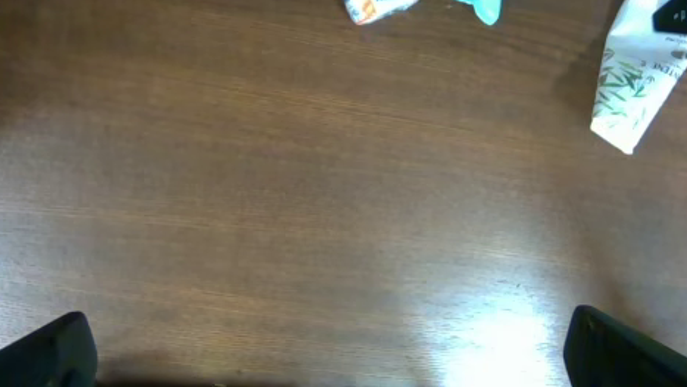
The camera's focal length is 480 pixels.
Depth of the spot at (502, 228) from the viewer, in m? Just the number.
0.422
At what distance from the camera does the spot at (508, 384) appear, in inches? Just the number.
17.7
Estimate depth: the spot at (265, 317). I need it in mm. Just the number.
399
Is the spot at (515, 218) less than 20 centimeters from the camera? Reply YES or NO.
NO.
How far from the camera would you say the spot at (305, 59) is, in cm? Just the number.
36.6
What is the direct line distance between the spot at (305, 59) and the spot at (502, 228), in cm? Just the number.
22.3
